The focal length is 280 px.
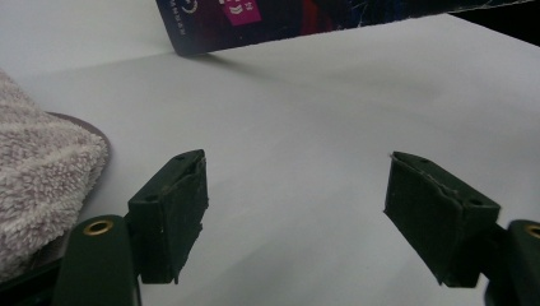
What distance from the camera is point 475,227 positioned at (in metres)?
0.065

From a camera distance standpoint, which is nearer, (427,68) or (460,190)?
(460,190)

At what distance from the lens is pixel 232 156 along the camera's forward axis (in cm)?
16.8

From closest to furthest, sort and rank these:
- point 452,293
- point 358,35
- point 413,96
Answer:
point 452,293, point 413,96, point 358,35

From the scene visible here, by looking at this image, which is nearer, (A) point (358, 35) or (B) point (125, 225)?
(B) point (125, 225)

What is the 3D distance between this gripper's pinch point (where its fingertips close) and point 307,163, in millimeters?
61

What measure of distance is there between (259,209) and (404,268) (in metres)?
0.077

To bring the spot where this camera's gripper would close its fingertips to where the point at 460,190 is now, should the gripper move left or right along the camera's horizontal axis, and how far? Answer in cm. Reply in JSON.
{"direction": "right", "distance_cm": 4.0}

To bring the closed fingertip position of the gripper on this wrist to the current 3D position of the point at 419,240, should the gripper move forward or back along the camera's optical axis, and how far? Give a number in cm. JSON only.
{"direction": "back", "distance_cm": 3.3}

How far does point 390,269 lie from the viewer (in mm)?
132

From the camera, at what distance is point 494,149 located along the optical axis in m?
0.212

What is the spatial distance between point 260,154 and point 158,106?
8.0 centimetres

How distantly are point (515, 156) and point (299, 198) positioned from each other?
183mm

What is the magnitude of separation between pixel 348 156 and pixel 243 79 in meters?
0.107

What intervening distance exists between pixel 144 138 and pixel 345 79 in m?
0.179

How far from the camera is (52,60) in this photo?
8.21 inches

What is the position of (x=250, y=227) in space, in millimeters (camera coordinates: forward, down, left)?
(137, 37, 10)

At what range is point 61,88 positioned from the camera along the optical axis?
7.40 inches

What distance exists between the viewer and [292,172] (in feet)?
0.545

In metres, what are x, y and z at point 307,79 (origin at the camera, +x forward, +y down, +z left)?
(0.244, -0.065, -0.033)

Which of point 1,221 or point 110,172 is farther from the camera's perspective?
point 110,172

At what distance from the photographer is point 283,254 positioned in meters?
0.130

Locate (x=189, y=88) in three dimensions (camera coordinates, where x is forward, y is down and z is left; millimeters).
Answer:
(210, -49, 62)

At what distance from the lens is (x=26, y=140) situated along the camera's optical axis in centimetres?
8.9

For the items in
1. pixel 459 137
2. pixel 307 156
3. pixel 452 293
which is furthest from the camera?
pixel 459 137

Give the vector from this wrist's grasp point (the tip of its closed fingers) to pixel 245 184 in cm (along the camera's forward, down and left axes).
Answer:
(4.2, 1.0, 2.4)

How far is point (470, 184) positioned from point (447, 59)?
0.209 meters
